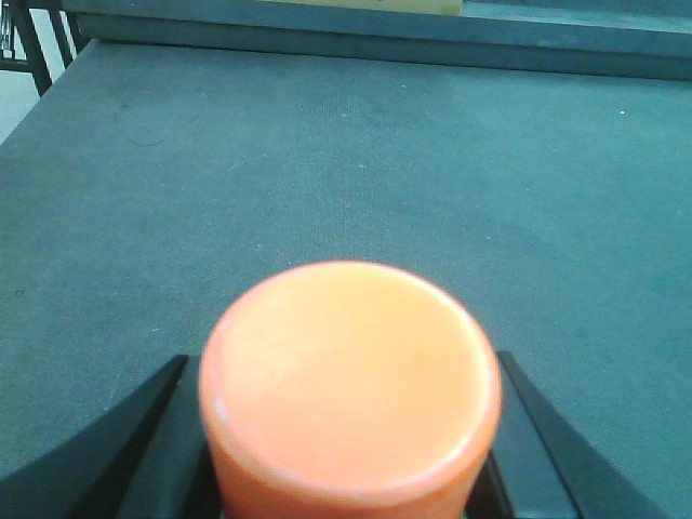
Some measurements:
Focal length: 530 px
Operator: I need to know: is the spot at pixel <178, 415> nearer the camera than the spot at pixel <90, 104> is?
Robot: Yes
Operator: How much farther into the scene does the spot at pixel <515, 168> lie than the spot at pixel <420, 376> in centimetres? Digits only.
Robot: 57.8
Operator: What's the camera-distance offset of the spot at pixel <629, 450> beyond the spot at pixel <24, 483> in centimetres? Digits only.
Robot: 32.6
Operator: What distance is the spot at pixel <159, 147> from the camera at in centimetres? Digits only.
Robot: 63.9
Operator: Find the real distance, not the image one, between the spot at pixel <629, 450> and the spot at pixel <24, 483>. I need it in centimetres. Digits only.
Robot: 43.1
